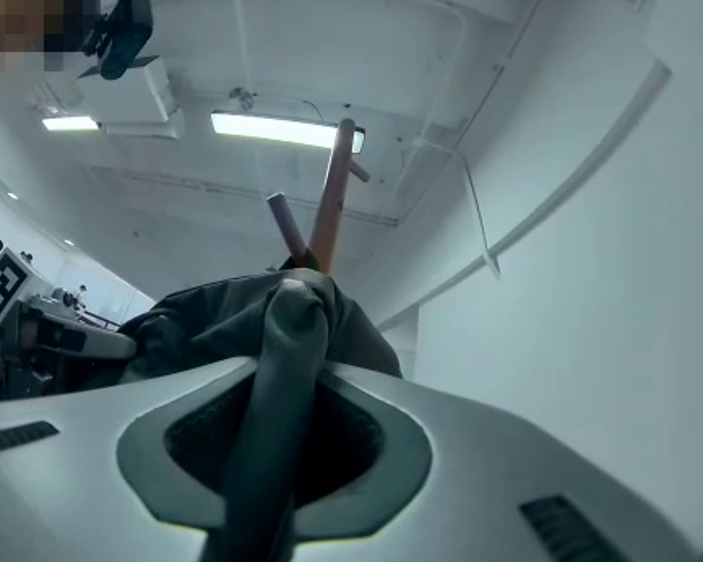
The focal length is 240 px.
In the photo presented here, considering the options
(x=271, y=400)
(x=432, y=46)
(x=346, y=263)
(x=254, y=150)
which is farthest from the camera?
(x=346, y=263)

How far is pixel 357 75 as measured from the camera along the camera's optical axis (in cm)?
152.9

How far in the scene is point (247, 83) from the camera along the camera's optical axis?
1542 millimetres

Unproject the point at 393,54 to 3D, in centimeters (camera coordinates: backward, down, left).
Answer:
(-137.2, -157.5, -41.0)

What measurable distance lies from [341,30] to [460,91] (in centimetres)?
100.2

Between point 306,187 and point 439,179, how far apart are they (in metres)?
1.45

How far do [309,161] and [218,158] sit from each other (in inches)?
42.23

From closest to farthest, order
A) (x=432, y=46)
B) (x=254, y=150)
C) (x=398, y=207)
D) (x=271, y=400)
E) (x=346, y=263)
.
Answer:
(x=271, y=400)
(x=432, y=46)
(x=254, y=150)
(x=398, y=207)
(x=346, y=263)

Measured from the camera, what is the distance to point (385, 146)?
7.104 feet

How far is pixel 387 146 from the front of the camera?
7.103 ft

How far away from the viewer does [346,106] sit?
1.77 m

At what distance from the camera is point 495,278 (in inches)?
59.40

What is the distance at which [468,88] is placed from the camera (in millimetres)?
1547

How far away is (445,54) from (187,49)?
204.6cm

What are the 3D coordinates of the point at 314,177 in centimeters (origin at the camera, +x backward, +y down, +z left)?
(-256.3, -114.3, 38.2)

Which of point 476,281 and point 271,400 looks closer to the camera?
point 271,400

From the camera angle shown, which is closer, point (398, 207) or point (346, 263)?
point (398, 207)

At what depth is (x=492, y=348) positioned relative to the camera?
142.4 centimetres

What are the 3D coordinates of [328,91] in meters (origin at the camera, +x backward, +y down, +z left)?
(-1.653, -1.518, 0.105)

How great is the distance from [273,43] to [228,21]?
1.284ft

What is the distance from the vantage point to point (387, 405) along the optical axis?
3.26 inches

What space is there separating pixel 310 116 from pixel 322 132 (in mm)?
468

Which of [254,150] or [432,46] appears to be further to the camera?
[254,150]
